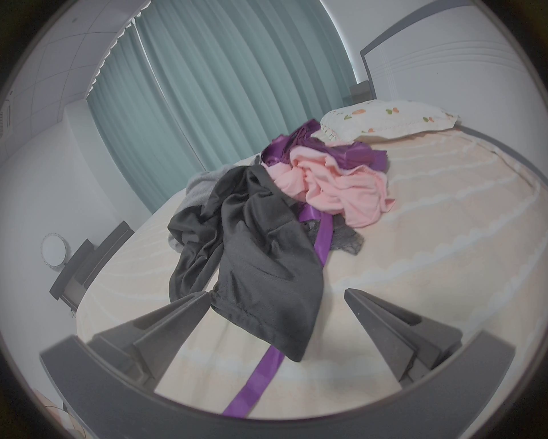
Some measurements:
Operator: Compare the depth of the surface at (x=298, y=227) and the surface at (x=243, y=332); which is closer to the camera?
Robot: the surface at (x=243, y=332)
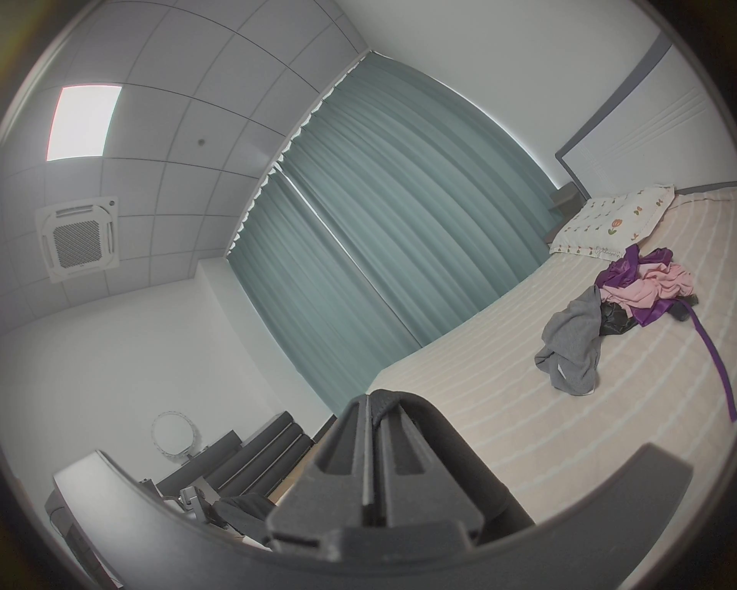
Operator: Compare the depth of the surface at (x=306, y=135) and the surface at (x=268, y=248); which is closer to the camera?
Robot: the surface at (x=306, y=135)
